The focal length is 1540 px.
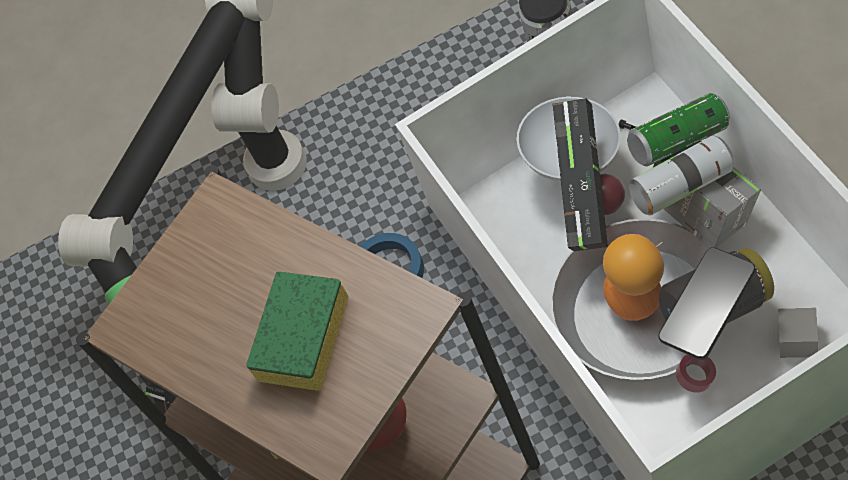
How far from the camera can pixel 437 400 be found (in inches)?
71.87

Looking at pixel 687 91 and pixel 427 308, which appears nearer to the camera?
pixel 427 308

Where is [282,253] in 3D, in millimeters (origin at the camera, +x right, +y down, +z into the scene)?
(-155, 15, 1691)

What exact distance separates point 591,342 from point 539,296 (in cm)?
10.5

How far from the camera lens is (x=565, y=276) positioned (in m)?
2.11

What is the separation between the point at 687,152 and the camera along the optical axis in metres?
2.01

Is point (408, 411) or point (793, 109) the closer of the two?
point (408, 411)

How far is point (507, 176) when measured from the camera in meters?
2.25

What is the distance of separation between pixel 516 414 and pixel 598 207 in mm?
319

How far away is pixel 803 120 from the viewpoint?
2957 mm

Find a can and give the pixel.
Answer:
(678,129)

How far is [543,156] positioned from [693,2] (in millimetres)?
1125

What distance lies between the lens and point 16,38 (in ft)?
11.48

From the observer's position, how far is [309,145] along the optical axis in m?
2.35

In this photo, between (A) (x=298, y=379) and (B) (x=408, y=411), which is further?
(B) (x=408, y=411)

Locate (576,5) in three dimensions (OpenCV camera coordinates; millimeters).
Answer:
(234, -360, 2372)

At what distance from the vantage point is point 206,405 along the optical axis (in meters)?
1.62

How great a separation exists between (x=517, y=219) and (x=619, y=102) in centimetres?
23.8
